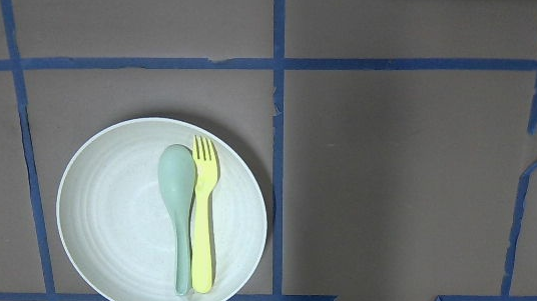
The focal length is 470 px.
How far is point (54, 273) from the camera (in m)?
0.493
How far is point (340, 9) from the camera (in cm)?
41.2
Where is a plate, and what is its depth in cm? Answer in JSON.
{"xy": [118, 226], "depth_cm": 47.5}
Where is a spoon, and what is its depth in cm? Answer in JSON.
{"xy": [177, 205], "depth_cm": 45.1}
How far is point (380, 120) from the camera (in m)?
0.440
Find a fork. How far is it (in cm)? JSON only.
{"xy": [203, 226], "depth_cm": 46.2}
